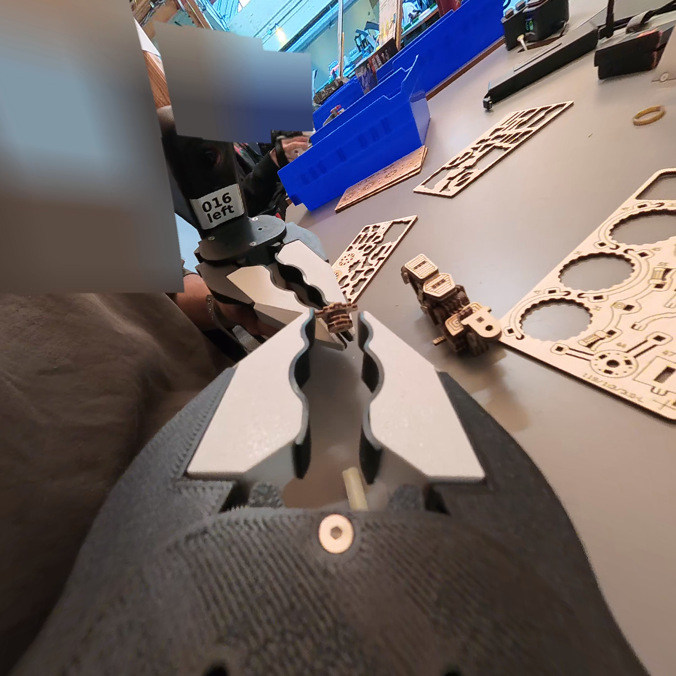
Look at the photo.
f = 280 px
- Find the depth of the surface at (509, 39). Say it as you would aloud.
- fifty-nine centimetres
- Tell me the depth offset from the surface at (280, 588) to the surface at (601, 569). Say it as you would aloud.
- six centimetres
- camera to the surface at (592, 240) longer than camera to the surface at (298, 521)? (yes/no)
- yes
